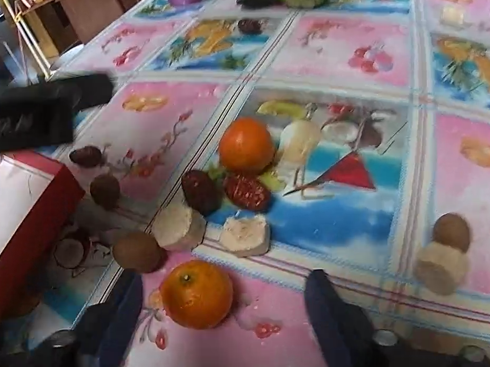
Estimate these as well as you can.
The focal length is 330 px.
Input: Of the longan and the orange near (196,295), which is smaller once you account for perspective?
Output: longan
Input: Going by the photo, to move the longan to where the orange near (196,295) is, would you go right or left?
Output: left
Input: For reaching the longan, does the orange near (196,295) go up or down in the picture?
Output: up
